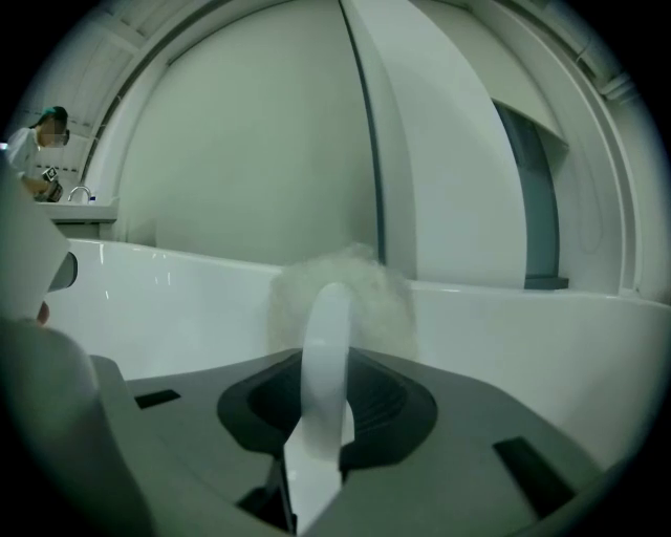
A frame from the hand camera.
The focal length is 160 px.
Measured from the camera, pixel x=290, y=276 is 13 centimeters away.
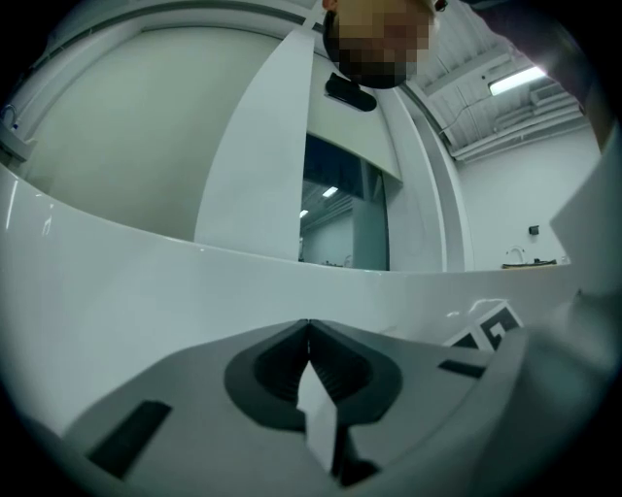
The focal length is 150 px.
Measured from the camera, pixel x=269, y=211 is 29 centimeters away.
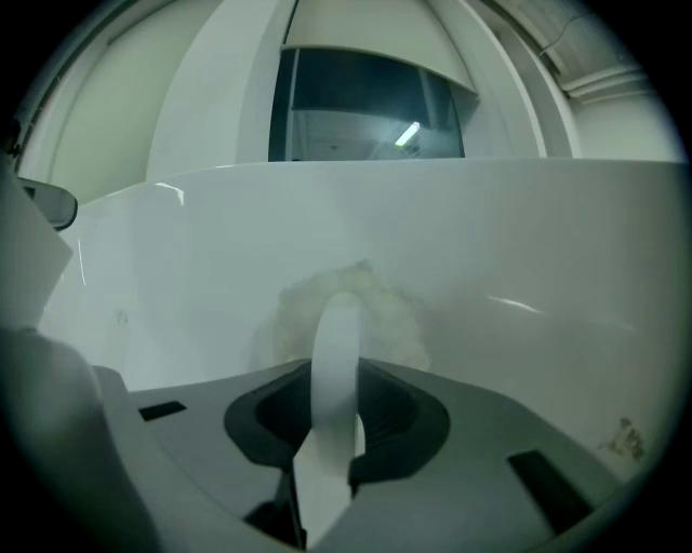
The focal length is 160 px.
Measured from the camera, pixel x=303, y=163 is 16 centimeters away.
